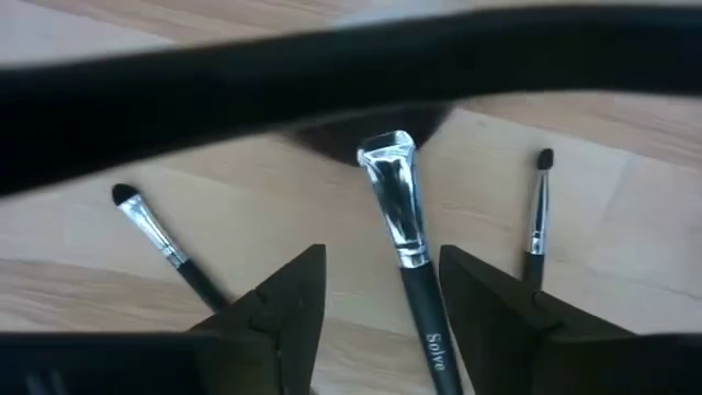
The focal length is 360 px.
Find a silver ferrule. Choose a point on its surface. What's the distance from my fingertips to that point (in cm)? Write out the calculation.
Where the fingertips would meet: pixel (386, 263), depth ≈ 11.0 cm
Silver ferrule: pixel (386, 151), depth ≈ 11.0 cm
Ahead = object depth - fingertip depth = 11.0 - 11.0 = 0.0 cm
Right of the fingertips ≈ 0.0 cm
Down from the fingertips ≈ -3.4 cm
Straight-line distance = √(ahead² + right² + down²) = √(0.0² + 0.0² + (-3.4)²) = 3.4 cm
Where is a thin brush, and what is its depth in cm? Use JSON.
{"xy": [127, 199], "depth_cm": 13.2}
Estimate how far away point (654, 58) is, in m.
0.11
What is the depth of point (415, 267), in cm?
12.5
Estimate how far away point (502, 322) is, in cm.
7.1
